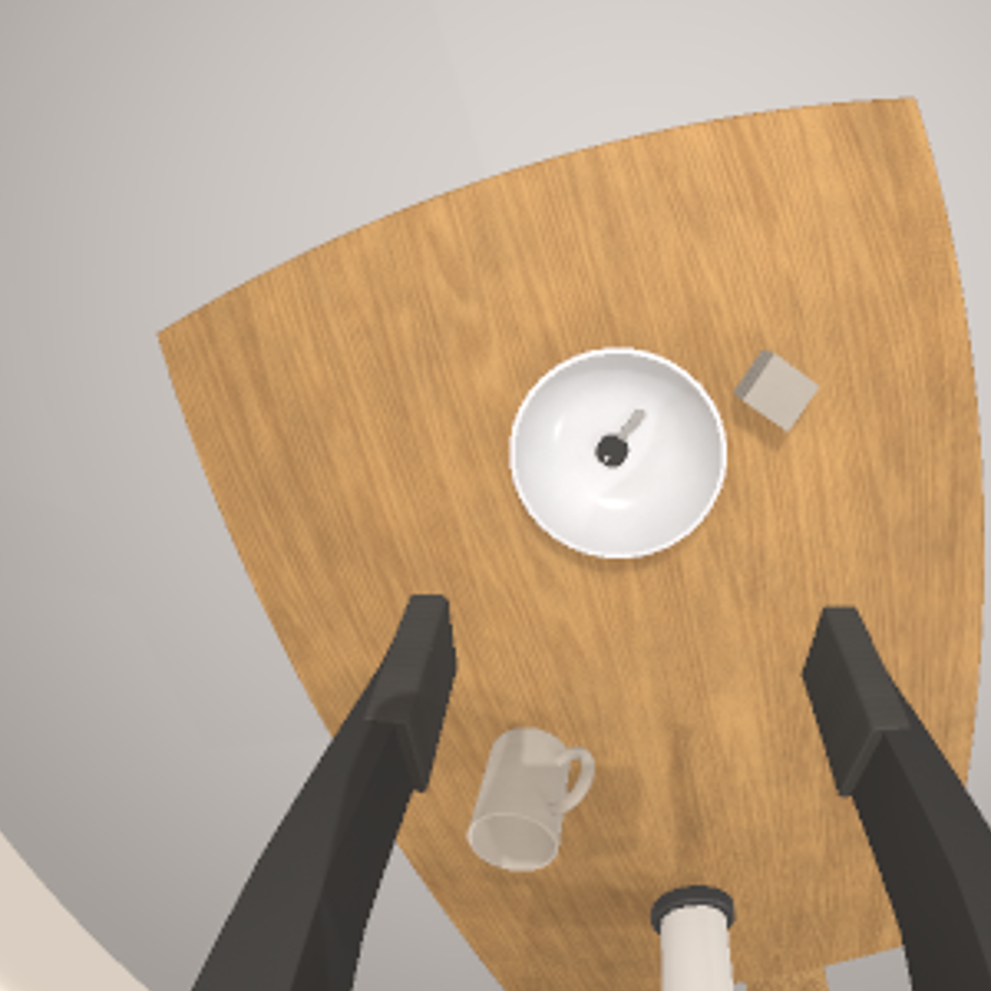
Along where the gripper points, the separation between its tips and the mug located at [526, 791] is 164 mm.
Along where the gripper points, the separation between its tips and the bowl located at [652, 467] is 271 mm.
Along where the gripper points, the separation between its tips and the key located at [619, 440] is 271 mm.
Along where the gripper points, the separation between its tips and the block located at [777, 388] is 249 mm.
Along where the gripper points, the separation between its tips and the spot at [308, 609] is 263 mm.
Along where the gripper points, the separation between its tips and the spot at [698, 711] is 236 mm.
